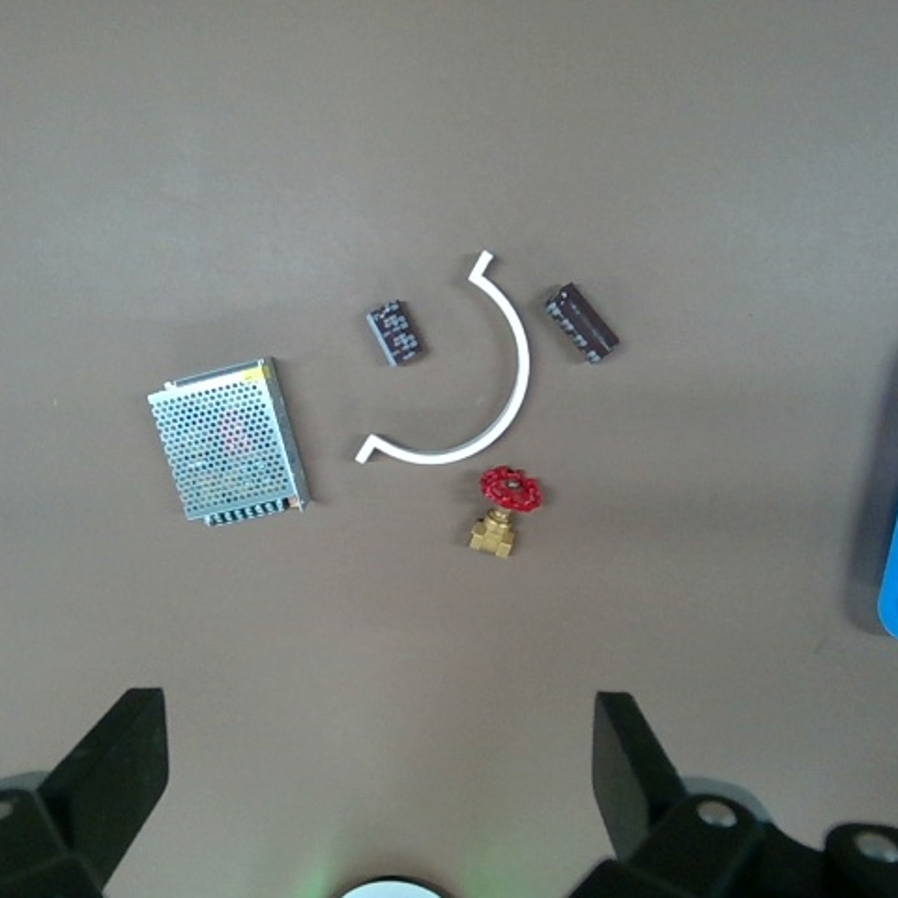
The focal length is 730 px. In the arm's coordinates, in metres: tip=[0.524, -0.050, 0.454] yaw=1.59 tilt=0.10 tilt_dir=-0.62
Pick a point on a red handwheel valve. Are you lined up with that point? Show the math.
Red handwheel valve: at (507, 487)
Going straight down, the gripper lands at: (445, 439)
Gap right in the image ≈ 0.050 m
Gap up in the image ≈ -0.035 m
Image right, in the arm's axes = (cos(yaw), sin(yaw)) = (cos(1.59), sin(1.59)) = (-0.019, 1.000)
Image up, in the arm's axes = (-sin(yaw), cos(yaw)) = (-1.000, -0.019)
Move = gap right × image right + gap up × image up = 0.050 × (-0.019, 1.000) + (-0.035) × (-1.000, -0.019) = (0.034, 0.051) m
Target = tip + move = (0.524, -0.050) + (0.034, 0.051) = (0.558, 0.001) m
Distance to move = √(0.034² + 0.051²) = 0.061 m
Lined up (within 0.02 m)? 0.061 ≥ 0.02, so no
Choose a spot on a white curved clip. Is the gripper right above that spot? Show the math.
White curved clip: at (459, 453)
Going straight down, the gripper lands at: (445, 439)
Gap right in the image ≈ 0.012 m
Gap up in the image ≈ -0.008 m
Image right, in the arm's axes = (cos(yaw), sin(yaw)) = (cos(1.59), sin(1.59)) = (-0.019, 1.000)
Image up, in the arm's axes = (-sin(yaw), cos(yaw)) = (-1.000, -0.019)
Move = gap right × image right + gap up × image up = 0.012 × (-0.019, 1.000) + (-0.008) × (-1.000, -0.019) = (0.008, 0.012) m
Target = tip + move = (0.524, -0.050) + (0.008, 0.012) = (0.532, -0.038) m
Distance to move = √(0.008² + 0.012²) = 0.014 m
Lined up (within 0.02 m)? 0.014 < 0.02, so yes
